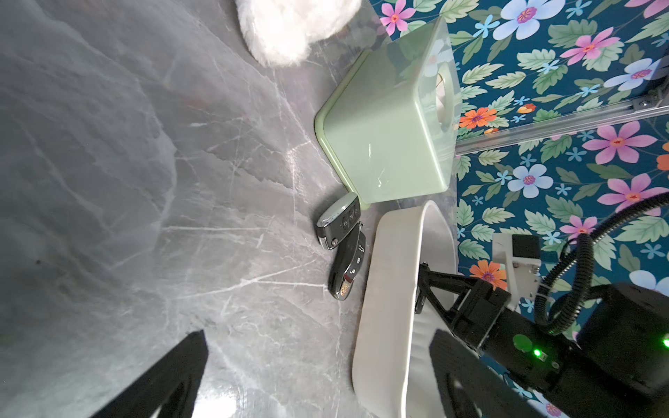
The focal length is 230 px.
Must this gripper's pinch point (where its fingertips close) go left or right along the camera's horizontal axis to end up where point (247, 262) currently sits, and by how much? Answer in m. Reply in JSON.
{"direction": "left", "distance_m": 0.055}

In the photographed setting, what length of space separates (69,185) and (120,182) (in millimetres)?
18

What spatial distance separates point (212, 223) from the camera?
0.15 m

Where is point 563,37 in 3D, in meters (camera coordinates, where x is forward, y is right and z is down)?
(0.413, 0.425, -0.288)

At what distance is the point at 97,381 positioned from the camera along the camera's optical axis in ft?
0.36

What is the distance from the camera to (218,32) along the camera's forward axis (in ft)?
0.54

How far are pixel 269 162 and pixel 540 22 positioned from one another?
52.7 cm

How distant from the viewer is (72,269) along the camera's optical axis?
10.5 centimetres

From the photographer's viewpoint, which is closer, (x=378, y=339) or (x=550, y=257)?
(x=378, y=339)

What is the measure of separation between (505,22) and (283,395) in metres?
0.59

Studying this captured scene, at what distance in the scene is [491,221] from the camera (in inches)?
26.65

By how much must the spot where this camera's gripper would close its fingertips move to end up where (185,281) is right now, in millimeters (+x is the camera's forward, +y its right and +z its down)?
(44, -82, -11)

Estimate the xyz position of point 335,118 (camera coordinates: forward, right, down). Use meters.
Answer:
(0.224, 0.012, -0.083)

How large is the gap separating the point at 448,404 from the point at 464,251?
2.398 feet

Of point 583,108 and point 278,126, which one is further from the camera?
point 583,108

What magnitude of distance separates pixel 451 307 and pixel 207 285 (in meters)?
0.26

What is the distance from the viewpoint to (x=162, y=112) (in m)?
0.14

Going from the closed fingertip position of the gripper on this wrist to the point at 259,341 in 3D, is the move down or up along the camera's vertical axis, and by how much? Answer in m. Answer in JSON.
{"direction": "down", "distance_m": 0.040}

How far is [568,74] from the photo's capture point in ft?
1.58

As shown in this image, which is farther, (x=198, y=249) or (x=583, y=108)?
(x=583, y=108)

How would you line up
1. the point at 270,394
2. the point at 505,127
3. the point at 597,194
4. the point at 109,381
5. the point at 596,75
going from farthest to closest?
the point at 505,127, the point at 597,194, the point at 596,75, the point at 270,394, the point at 109,381

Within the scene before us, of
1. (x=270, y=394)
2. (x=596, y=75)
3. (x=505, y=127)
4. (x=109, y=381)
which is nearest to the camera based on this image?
(x=109, y=381)

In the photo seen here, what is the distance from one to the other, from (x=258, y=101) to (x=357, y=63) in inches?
6.81

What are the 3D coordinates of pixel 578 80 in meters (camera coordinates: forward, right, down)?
(0.494, 0.540, -0.257)

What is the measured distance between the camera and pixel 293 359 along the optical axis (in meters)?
0.20

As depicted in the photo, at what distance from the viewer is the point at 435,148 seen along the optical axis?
0.669 feet

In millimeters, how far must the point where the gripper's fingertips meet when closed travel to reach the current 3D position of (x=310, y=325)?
128
